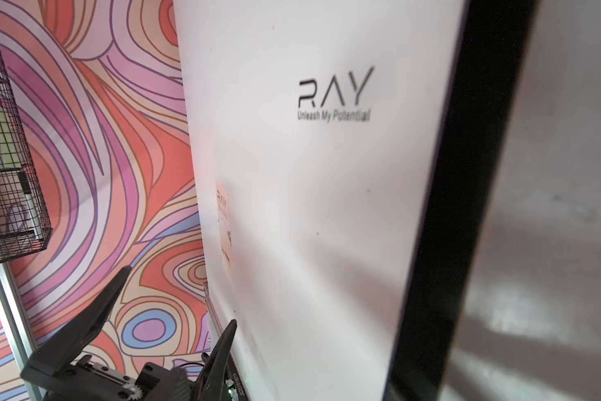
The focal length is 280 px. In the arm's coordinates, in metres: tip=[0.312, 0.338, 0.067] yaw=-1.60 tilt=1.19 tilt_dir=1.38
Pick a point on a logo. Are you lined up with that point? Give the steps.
Logo: at (335, 88)
Where the gripper would land if lowered vertically: (352, 353)
Offset right in the picture ≈ -0.011 m
Offset up in the picture ≈ 0.088 m
Picture right, in the arm's axes = (cos(yaw), sin(yaw)) = (cos(-1.60), sin(-1.60)) = (-0.029, -1.000)
Picture up, in the arm's axes = (-sin(yaw), cos(yaw)) = (1.000, -0.029)
Move = offset right × picture right + offset up × picture up = -0.011 × (-0.029, -1.000) + 0.088 × (1.000, -0.029) = (0.088, 0.008) m
Target = tip + move = (0.312, 0.338) + (0.088, 0.008) = (0.400, 0.346) m
Distance to move = √(0.088² + 0.008²) = 0.088 m
Lined up (within 0.02 m)? 0.088 ≥ 0.02, so no
